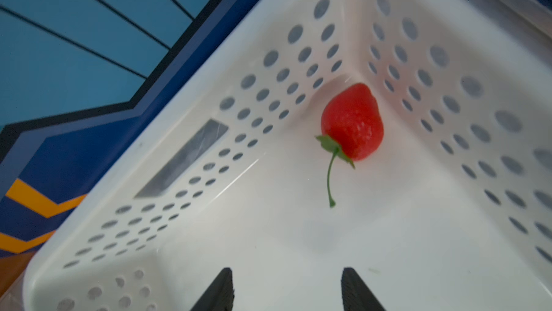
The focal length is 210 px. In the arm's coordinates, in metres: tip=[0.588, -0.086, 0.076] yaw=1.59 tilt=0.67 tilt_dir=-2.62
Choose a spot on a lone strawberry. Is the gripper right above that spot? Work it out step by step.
Lone strawberry: pixel (353, 122)
Going straight down, the gripper lands at: (316, 247)
Error right in the image ~ 0.028 m
Error up in the image ~ 0.074 m
Image right, in the arm's axes = (cos(yaw), sin(yaw)) = (cos(1.59), sin(1.59)) = (-0.019, 1.000)
Image up, in the arm's axes = (-sin(yaw), cos(yaw)) = (-1.000, -0.019)
Move = error right * image right + error up * image up = 0.028 * (-0.019, 1.000) + 0.074 * (-1.000, -0.019) = (-0.075, 0.027) m
Target = tip + move = (0.588, -0.086) + (-0.075, 0.027) = (0.513, -0.059) m
Distance to move = sqrt((-0.075)**2 + 0.027**2) = 0.080 m
Lined up (within 0.02 m)? 0.080 >= 0.02, so no
